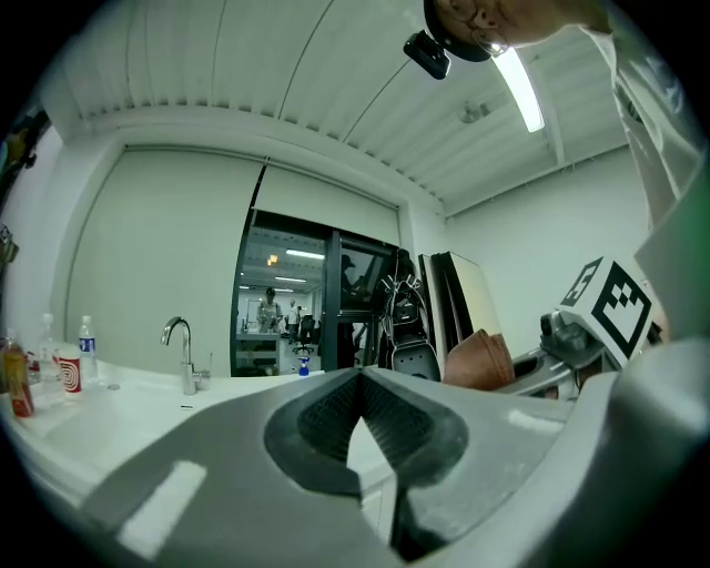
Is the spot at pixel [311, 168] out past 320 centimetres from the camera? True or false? false
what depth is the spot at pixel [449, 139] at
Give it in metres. 1.356 metres
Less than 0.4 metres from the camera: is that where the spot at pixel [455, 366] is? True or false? true
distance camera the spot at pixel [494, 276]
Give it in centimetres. 188.9 centimetres
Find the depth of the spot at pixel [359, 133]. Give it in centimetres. 140.4 centimetres
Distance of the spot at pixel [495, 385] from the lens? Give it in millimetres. 116 millimetres
